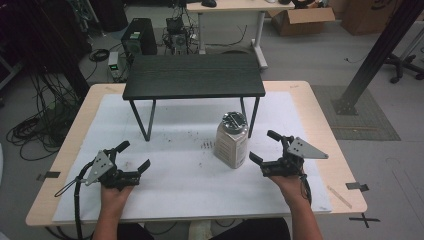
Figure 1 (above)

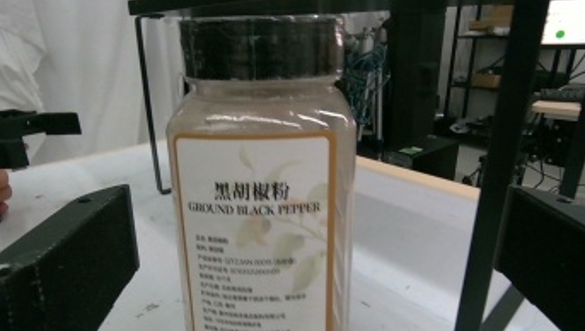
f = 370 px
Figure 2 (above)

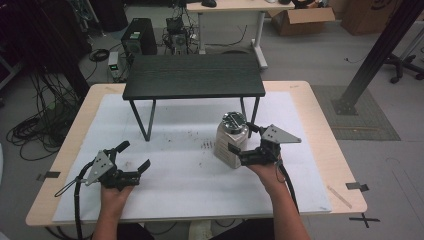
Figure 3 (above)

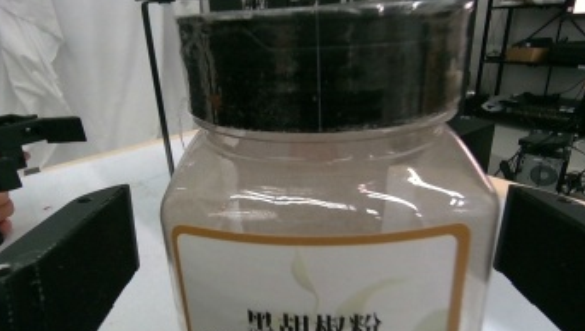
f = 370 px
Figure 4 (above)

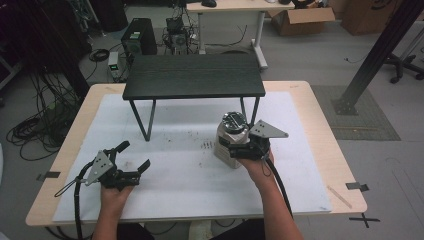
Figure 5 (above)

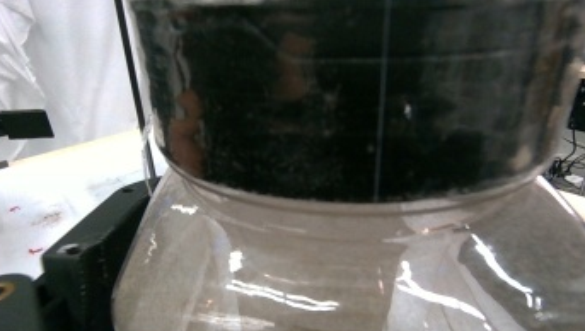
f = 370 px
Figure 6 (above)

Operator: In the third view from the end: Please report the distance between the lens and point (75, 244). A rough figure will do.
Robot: approximately 7 cm
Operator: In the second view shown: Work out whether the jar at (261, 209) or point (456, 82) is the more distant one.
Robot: point (456, 82)
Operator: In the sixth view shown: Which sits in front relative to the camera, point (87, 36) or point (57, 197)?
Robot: point (57, 197)
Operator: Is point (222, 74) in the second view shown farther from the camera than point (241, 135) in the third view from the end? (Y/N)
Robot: Y
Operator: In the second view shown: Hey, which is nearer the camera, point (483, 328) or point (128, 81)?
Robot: point (483, 328)
